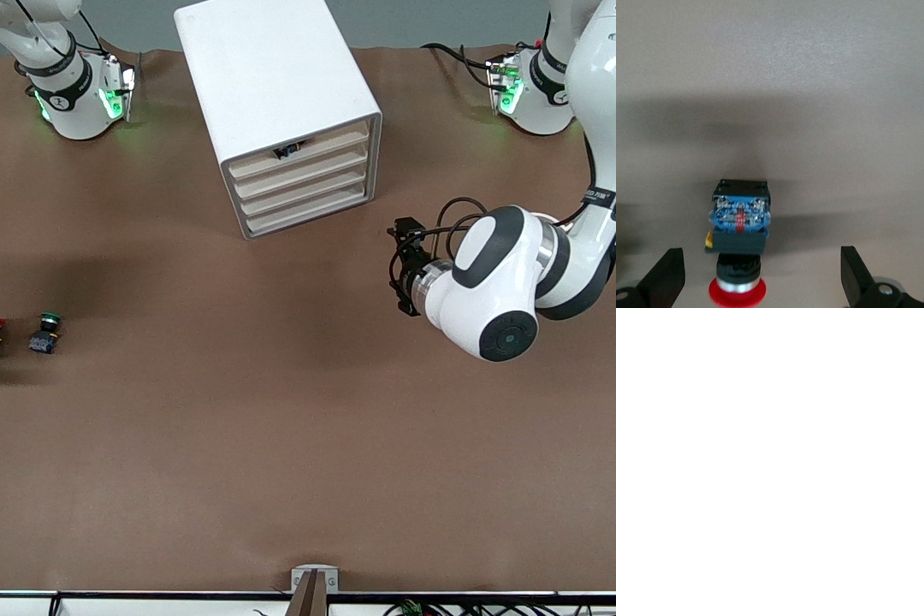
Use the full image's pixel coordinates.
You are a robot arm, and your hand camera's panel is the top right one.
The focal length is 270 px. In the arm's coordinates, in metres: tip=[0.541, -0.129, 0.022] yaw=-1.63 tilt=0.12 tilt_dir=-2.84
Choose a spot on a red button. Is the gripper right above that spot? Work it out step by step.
Red button: at (738, 244)
Where the gripper would land: (762, 252)
Error right in the image ≈ -0.013 m
Error up in the image ≈ 0.012 m
Image right, in the arm's axes = (cos(yaw), sin(yaw)) = (cos(-1.63), sin(-1.63)) = (-0.059, -0.998)
Image up, in the arm's axes = (-sin(yaw), cos(yaw)) = (0.998, -0.059)
Move = error right × image right + error up × image up = -0.013 × (-0.059, -0.998) + 0.012 × (0.998, -0.059) = (0.013, 0.012) m
Target = tip + move = (0.541, -0.129) + (0.013, 0.012) = (0.554, -0.117) m
Distance to move = √(0.013² + 0.012²) = 0.018 m
Lined up (within 0.02 m)? 0.018 < 0.02, so yes
